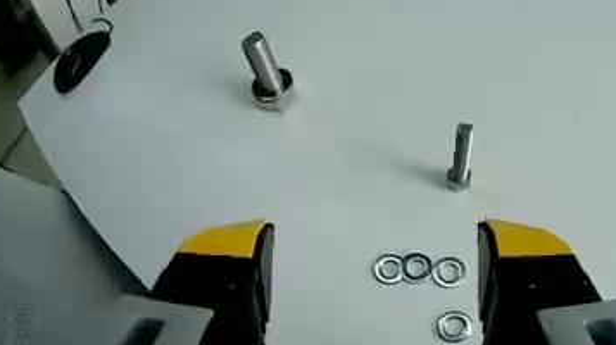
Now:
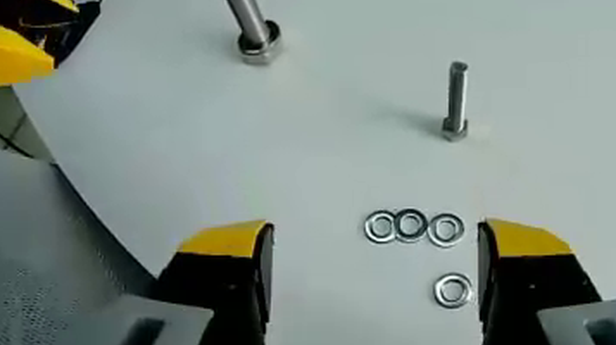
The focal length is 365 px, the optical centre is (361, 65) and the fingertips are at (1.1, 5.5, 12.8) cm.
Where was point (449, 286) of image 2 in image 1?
[451, 323]
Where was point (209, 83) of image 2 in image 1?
[222, 126]
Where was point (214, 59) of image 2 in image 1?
[228, 103]
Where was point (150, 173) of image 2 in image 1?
[164, 208]
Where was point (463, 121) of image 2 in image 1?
[466, 172]
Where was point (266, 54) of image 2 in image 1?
[279, 102]
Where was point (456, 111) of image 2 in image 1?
[460, 163]
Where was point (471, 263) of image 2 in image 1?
[472, 299]
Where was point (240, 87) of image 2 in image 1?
[253, 131]
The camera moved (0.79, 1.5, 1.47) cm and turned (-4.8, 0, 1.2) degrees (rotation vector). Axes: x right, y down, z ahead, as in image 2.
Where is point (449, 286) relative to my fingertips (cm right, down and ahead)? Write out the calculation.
Same point in image 1: (451, 323)
Lens distortion: too large to triangulate
Estimated depth ~ 15.8 cm
Right of the camera ~ 4.5 cm
Down from the camera ~ 11.3 cm
From the fingertips = (right, down, depth) - fingertips = (4.5, 11.3, 15.8) - (1.1, 5.5, 12.8) = (3.4, 5.8, 3.0) cm
Between the fingers? no
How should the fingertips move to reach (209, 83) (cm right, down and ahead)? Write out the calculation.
Same point in image 1: (222, 126)
Lens distortion: too large to triangulate
Estimated depth ~ 28.2 cm
Right of the camera ~ -12.5 cm
Down from the camera ~ 1.5 cm
From the fingertips = (right, down, depth) - fingertips = (-12.5, 1.5, 28.2) - (1.1, 5.5, 12.8) = (-13.6, -4.0, 15.4) cm
Between the fingers? no
